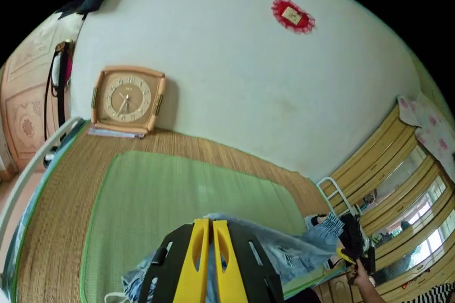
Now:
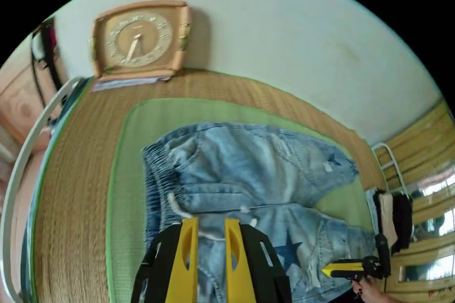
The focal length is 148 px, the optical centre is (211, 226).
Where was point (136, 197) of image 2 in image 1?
[110, 216]
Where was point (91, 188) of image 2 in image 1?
[79, 206]
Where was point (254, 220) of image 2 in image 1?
hidden
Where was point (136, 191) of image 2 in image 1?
[111, 212]
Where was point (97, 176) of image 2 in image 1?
[85, 198]
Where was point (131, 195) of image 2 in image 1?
[107, 214]
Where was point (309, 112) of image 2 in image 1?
[251, 162]
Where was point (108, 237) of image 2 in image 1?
[87, 240]
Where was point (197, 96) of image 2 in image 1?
[161, 152]
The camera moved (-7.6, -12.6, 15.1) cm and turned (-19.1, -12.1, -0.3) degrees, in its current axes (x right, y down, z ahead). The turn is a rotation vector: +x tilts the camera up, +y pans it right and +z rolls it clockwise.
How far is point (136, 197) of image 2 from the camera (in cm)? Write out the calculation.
Match in image 1: (110, 216)
Lens distortion: too large to triangulate
Depth by eye ≈ 33.5 cm
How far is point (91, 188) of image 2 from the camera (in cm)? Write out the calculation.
Match in image 1: (79, 206)
Lens distortion: too large to triangulate
Depth by eye ≈ 31.3 cm
